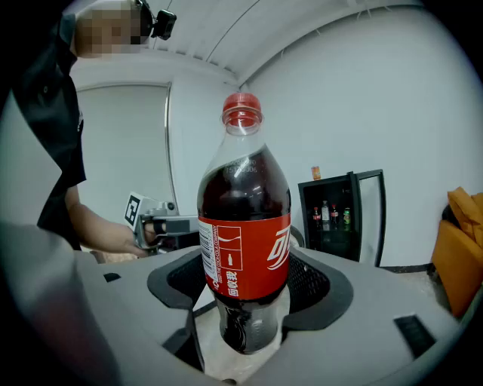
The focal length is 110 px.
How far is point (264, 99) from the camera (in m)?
1.305
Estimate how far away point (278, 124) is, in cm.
122.0
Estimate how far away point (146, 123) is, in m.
0.854
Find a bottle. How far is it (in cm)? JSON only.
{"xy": [244, 193], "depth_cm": 7.0}
